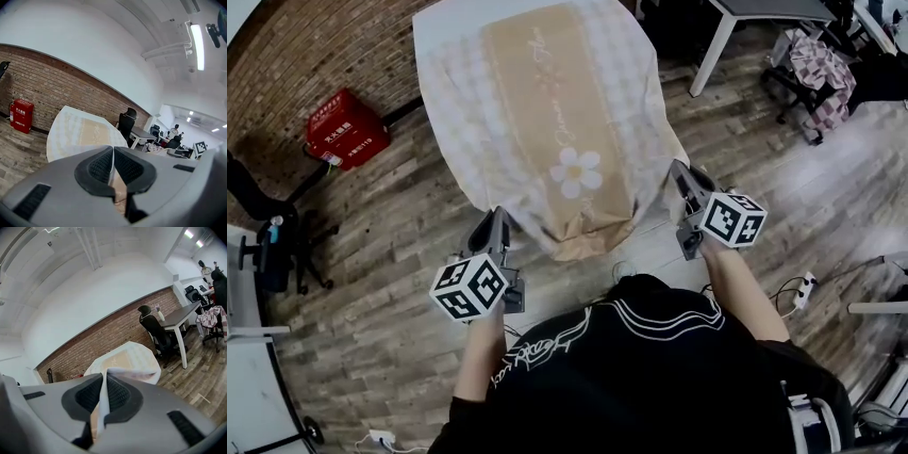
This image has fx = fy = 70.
Relative to the camera, the spot at x=105, y=343 sits at a depth of 1.50 meters.
Measured from the camera, the spot at x=157, y=322 is 0.88 meters away.
In the real scene, the spot at x=141, y=295 and the spot at x=105, y=343 are separated by 1.36 meters, point to point.
